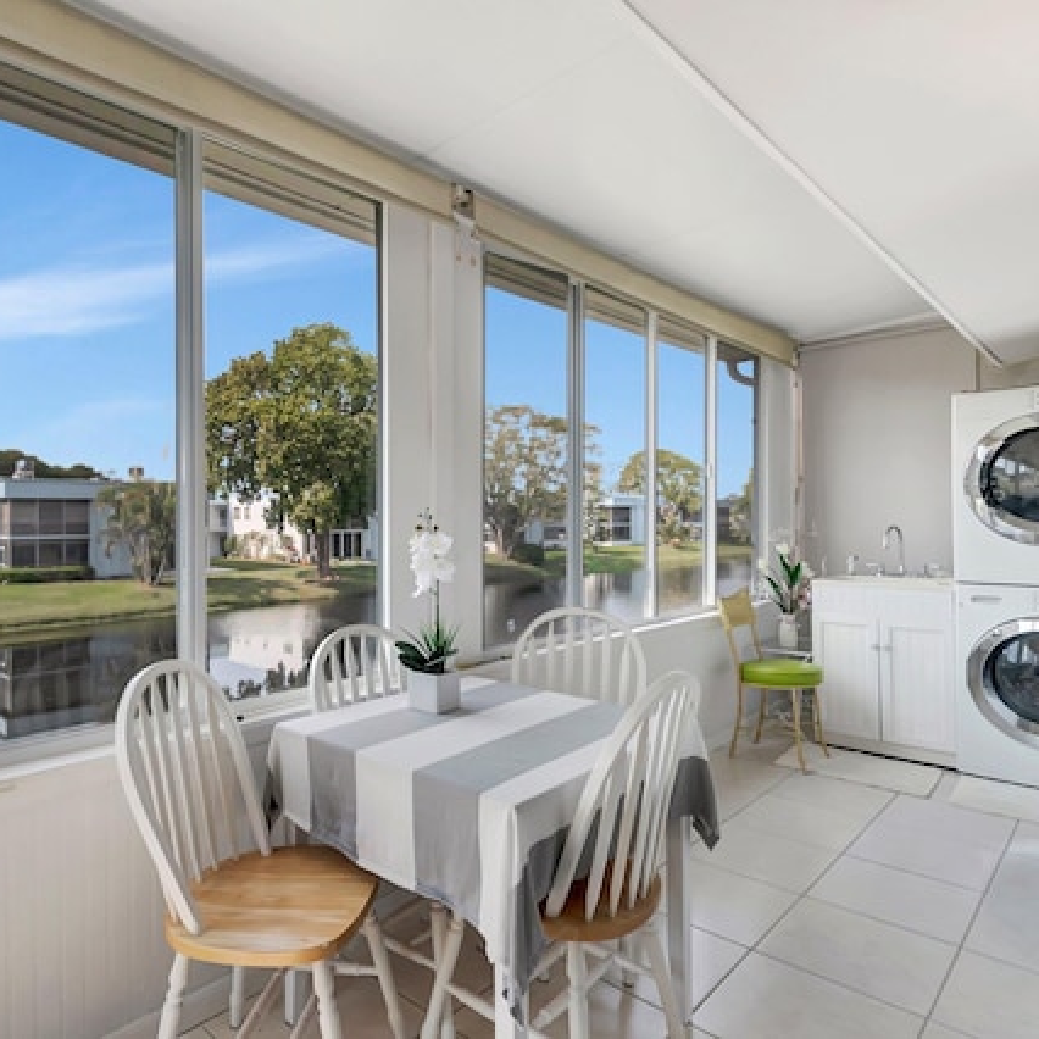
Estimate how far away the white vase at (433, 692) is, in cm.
199.8
